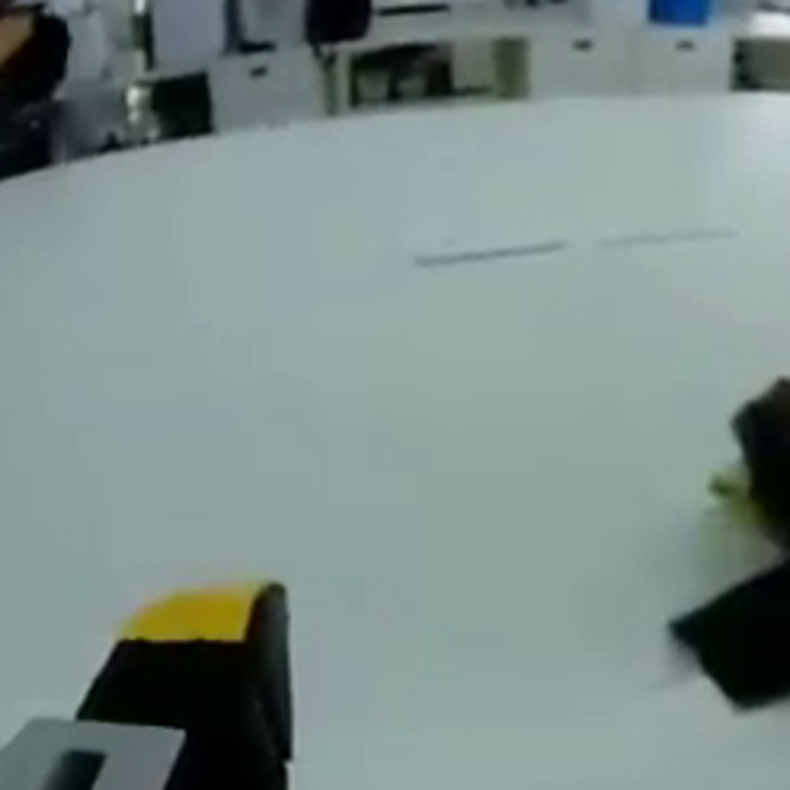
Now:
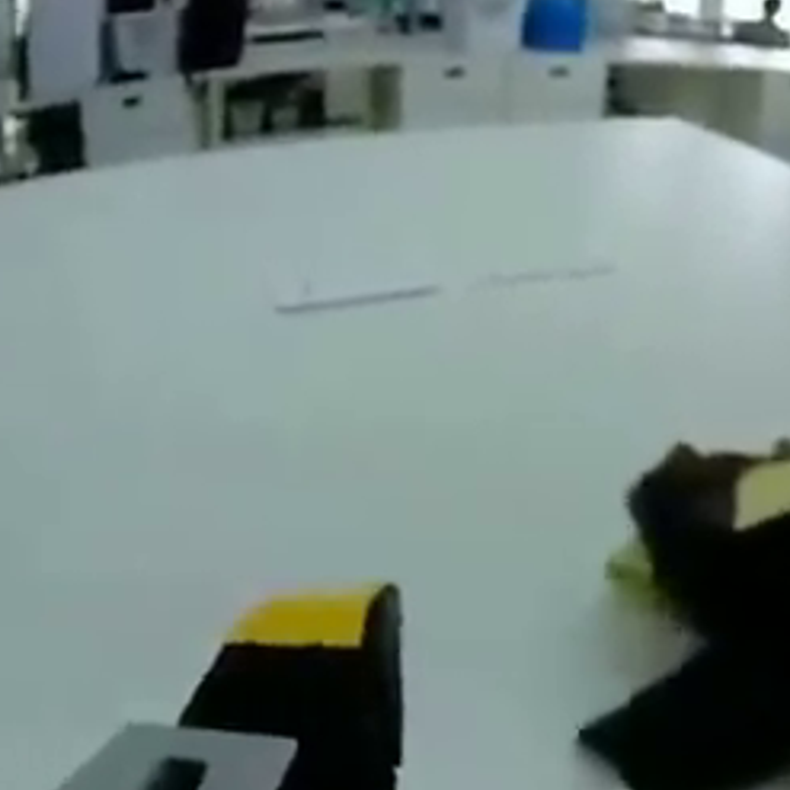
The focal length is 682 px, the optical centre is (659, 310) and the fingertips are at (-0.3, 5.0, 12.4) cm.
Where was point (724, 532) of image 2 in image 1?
out of view
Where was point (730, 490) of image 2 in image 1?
out of view
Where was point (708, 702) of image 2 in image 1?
[786, 605]
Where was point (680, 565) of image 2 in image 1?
[774, 483]
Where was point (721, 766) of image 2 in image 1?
out of view
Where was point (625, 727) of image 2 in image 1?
[710, 621]
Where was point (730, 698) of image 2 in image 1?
out of view
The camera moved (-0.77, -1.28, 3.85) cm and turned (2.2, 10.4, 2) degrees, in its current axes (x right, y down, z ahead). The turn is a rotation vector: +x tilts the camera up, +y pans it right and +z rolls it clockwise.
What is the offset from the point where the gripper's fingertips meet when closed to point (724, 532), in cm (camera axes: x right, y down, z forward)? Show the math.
In image 1: out of view, so can't triangulate
Depth: about 23.0 cm
Right of the camera: about 2.3 cm
Down from the camera: about 7.8 cm
From the fingertips = (right, down, depth) - fingertips = (2.3, 7.8, 23.0) - (-0.3, 5.0, 12.4) = (2.6, 2.8, 10.6) cm
Between the fingers? no
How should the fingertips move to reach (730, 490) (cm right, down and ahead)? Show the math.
In image 1: out of view, so can't triangulate
Depth: about 25.2 cm
Right of the camera: about 2.7 cm
Down from the camera: about 6.9 cm
From the fingertips = (right, down, depth) - fingertips = (2.7, 6.9, 25.2) - (-0.3, 5.0, 12.4) = (3.0, 1.9, 12.8) cm
Between the fingers? no
